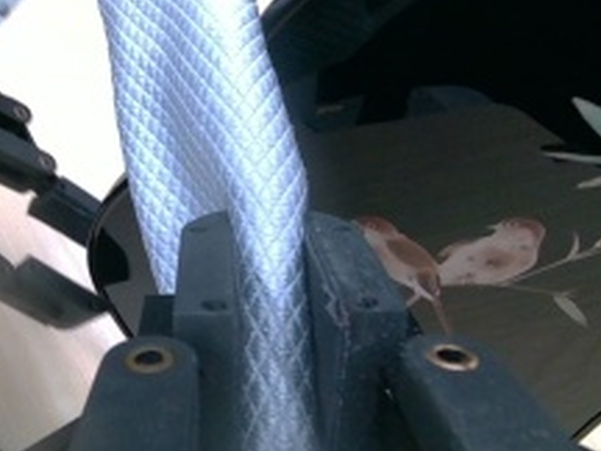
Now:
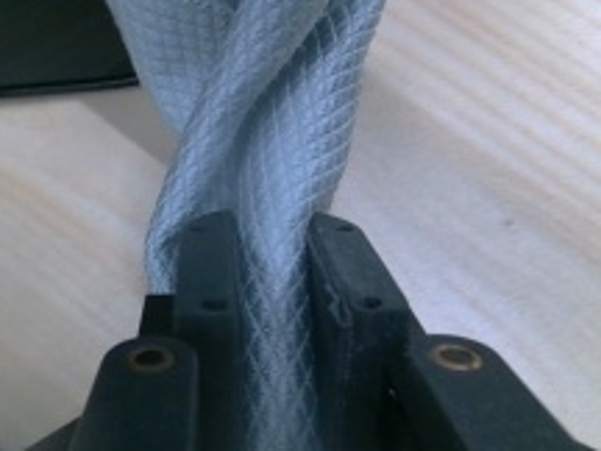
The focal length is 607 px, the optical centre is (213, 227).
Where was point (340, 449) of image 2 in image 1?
on the gripper
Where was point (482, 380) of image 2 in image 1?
on the gripper
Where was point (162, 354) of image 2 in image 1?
on the gripper
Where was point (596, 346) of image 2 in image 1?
out of view
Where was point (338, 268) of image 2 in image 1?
on the gripper
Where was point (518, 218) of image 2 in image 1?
out of view
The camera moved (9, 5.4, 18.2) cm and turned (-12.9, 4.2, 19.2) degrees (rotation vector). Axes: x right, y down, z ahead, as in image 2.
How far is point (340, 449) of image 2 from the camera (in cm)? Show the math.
Match in image 1: it moves with the camera, so can't triangulate
Estimated depth: about 7.9 cm
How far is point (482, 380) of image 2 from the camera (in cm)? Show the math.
Match in image 1: it moves with the camera, so can't triangulate
Estimated depth: about 6.5 cm
